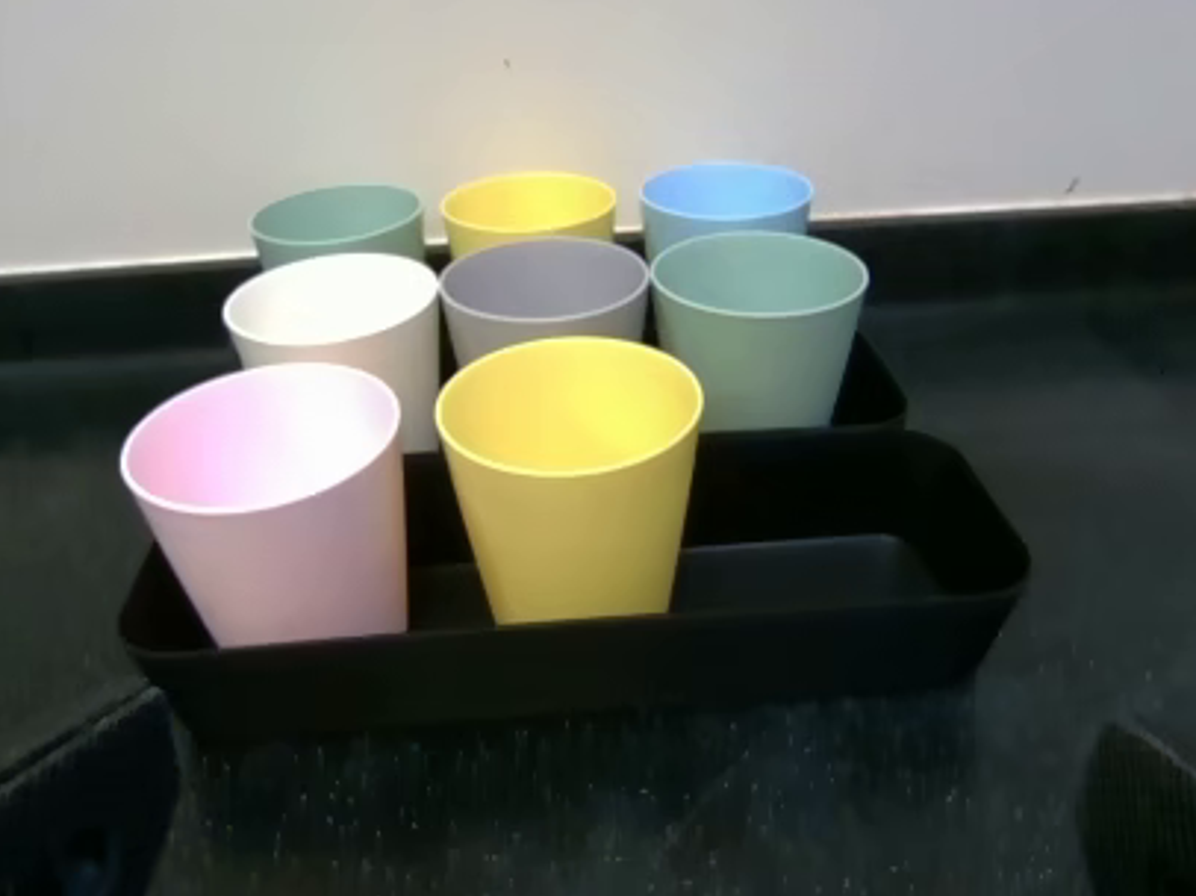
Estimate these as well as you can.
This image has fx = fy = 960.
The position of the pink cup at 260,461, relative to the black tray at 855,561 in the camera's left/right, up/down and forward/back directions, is 8.0 inches to the left, 1.4 inches up and 1.7 inches back.
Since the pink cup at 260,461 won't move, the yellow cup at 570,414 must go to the left in the image to meet it.
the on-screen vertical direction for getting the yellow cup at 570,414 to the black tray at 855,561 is down
